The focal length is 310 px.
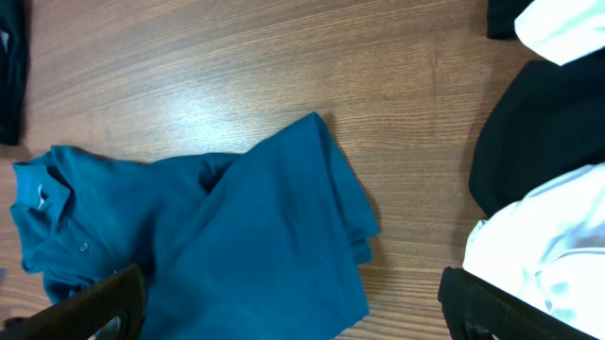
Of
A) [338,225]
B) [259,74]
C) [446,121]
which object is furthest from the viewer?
[259,74]

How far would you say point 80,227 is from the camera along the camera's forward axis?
17.53 inches

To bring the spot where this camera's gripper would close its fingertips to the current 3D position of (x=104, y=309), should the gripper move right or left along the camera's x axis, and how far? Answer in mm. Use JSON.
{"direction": "left", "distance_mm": 47}

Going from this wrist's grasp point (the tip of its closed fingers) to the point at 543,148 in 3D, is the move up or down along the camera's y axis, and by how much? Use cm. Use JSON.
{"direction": "up", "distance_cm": 5.0}

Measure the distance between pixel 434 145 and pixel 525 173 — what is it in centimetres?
7.6

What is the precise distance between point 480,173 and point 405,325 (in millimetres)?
169

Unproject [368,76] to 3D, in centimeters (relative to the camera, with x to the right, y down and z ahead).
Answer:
(6.9, -9.4, 30.8)

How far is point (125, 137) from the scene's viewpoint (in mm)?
435

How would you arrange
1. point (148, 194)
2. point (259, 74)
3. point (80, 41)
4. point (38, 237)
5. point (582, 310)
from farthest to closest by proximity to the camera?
point (38, 237) → point (80, 41) → point (148, 194) → point (259, 74) → point (582, 310)

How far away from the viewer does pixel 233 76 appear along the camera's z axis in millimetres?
365

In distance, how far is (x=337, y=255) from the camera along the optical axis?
0.31m

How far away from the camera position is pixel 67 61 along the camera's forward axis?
0.47 metres

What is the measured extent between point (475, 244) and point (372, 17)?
0.23 meters

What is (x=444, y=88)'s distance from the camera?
0.28m

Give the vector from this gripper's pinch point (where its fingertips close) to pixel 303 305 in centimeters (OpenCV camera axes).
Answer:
(0.5, 10.8, 22.6)

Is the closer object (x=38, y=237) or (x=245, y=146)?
(x=245, y=146)

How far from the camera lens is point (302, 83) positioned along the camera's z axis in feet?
1.09

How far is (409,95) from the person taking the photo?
11.59 inches

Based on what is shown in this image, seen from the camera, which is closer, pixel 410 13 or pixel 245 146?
pixel 410 13

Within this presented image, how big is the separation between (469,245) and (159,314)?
1.183 ft

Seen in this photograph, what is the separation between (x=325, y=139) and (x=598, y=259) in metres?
0.23

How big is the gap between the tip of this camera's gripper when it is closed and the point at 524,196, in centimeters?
22.6

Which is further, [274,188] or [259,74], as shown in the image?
[259,74]

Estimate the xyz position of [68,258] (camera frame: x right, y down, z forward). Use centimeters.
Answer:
(-33.5, 12.9, 44.0)

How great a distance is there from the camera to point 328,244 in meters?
0.31

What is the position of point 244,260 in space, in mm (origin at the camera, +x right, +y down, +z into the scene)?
(-60, 98, 331)

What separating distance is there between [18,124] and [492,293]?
2.313 feet
